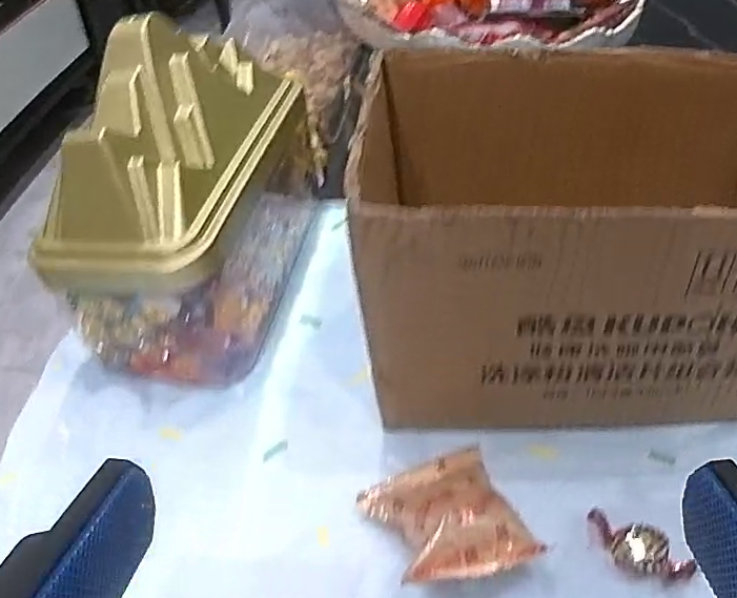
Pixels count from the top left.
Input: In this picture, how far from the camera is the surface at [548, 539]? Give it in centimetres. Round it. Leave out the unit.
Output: 29
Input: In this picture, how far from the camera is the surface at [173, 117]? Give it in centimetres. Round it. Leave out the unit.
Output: 34
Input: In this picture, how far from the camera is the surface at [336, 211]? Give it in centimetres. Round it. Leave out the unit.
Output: 49
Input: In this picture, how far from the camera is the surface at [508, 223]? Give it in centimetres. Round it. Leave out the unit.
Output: 23
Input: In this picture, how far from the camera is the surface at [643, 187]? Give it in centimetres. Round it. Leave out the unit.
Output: 38
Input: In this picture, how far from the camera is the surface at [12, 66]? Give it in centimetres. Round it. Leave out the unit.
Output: 127
